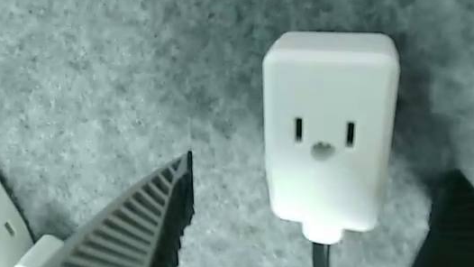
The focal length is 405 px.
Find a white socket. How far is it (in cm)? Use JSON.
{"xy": [331, 127], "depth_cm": 9.5}
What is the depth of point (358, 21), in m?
0.105
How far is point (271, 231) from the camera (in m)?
0.137
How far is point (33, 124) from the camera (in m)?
0.156
